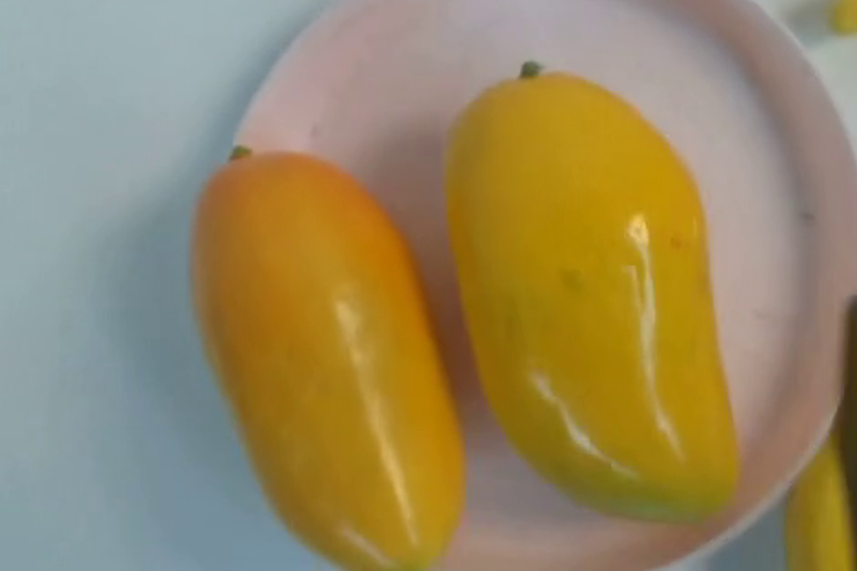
Input: Looking at this image, is the yellow skin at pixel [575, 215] too wide for a gripper whose fingers open to 3cm?
Options: No | Yes
Output: Yes
Input: Assuming the yellow skin stays put, should the plump fruit at pixel [313, 320] be carried down or up in the picture to reach it?
Options: up | down
Output: up
Input: Direction check: does moving the yellow skin to the plump fruit at pixel [313, 320] mean going left or right in the image?
Options: right | left
Output: left
Input: Image-space vertical direction needed to move the pink plate at pixel [366, 93] onto the yellow skin: up or down?
Options: down | up
Output: down
